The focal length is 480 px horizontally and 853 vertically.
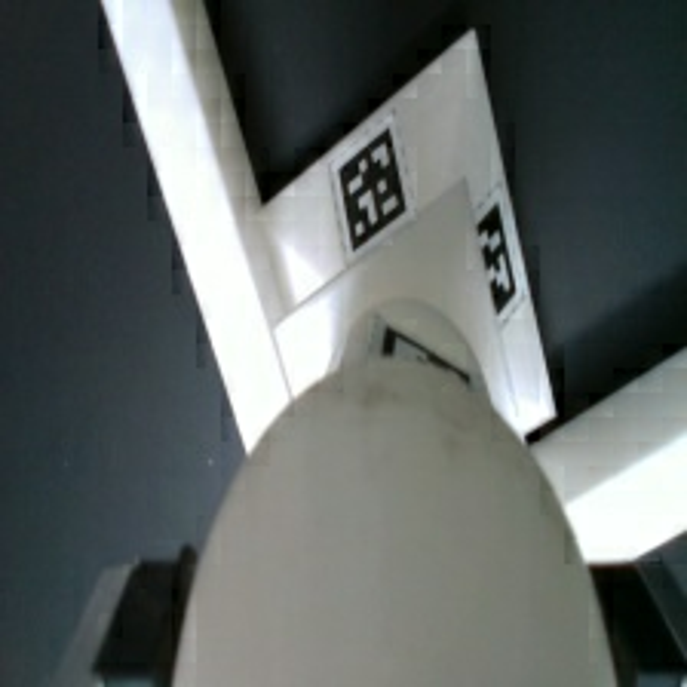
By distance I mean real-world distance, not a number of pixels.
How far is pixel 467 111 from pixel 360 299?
2.46 inches

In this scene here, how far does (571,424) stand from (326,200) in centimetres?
10.0

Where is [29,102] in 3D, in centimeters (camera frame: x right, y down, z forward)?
(-12.8, -5.3, 19.4)

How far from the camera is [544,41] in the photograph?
169 mm

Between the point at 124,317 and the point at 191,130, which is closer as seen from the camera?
the point at 191,130

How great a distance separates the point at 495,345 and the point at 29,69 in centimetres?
18.7

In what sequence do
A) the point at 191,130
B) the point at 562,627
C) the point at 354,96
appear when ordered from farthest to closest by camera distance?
the point at 354,96, the point at 191,130, the point at 562,627

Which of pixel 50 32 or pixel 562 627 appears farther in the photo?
pixel 50 32

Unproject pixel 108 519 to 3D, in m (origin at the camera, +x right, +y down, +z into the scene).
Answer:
(-0.112, 0.048, 0.227)

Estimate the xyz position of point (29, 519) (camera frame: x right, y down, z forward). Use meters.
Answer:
(-0.153, 0.049, 0.232)

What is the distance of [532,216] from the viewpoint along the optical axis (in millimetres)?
181

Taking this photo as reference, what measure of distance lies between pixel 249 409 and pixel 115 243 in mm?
76

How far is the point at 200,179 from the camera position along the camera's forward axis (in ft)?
0.527

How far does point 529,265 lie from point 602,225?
2.7cm

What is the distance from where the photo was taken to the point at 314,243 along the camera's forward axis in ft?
0.580

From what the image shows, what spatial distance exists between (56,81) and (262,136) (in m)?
0.083

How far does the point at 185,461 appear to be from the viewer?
21.7 cm

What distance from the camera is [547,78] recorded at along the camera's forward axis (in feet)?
0.562

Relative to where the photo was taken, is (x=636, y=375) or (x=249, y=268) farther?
(x=636, y=375)

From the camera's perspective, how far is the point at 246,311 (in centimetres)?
16.8

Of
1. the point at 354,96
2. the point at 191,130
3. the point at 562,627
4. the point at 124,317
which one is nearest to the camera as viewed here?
the point at 562,627

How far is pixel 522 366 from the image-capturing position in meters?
0.177

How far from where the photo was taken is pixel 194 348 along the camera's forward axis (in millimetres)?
206
